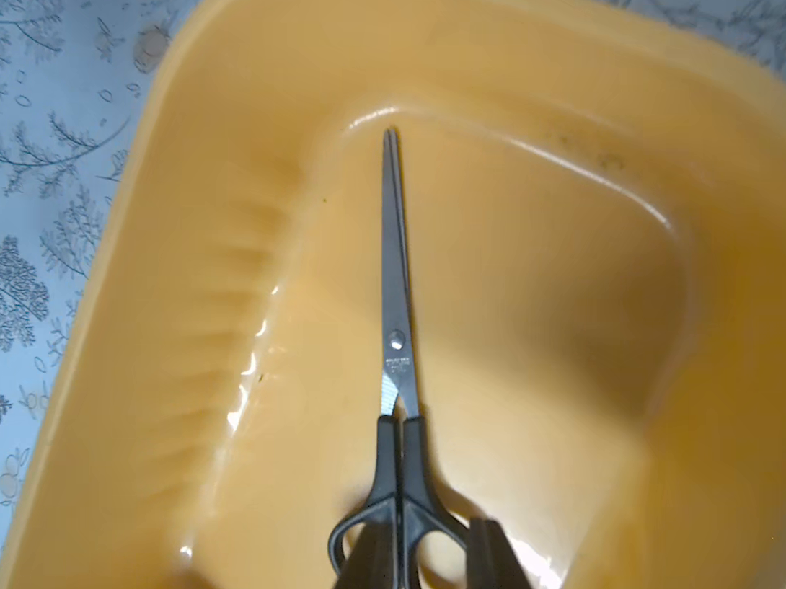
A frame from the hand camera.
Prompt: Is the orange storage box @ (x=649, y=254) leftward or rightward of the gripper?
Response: right

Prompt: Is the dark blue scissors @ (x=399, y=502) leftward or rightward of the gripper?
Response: left

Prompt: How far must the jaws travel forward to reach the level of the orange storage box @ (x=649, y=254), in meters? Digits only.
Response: 0.068

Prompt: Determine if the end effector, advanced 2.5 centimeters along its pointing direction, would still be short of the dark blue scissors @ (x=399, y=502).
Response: Yes.

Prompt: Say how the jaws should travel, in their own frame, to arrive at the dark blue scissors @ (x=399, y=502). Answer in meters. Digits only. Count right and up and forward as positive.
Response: -0.011, -0.048, 0.049

